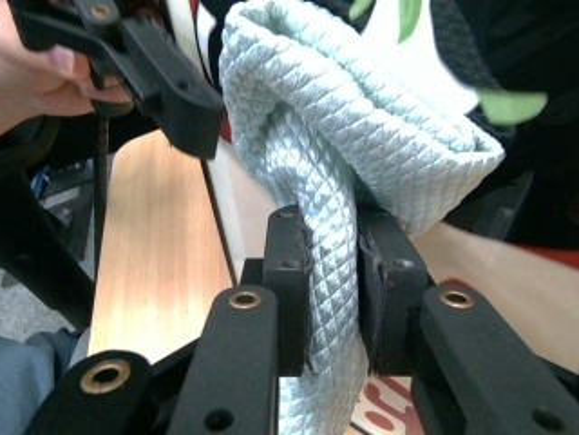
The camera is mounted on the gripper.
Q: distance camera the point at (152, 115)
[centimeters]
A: ~11.4 centimeters
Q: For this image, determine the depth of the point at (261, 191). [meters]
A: ~0.142 meters
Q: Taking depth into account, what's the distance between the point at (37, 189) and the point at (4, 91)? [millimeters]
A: ~1495 millimeters
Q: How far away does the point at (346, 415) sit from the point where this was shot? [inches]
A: ~3.6 inches
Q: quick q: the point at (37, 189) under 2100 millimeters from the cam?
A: Yes
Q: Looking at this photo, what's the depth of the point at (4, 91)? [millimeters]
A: ~213 millimeters
